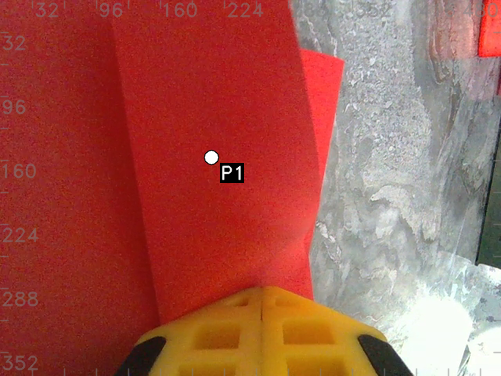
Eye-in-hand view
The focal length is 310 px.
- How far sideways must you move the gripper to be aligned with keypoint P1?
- Best guess: 10 mm to the left.
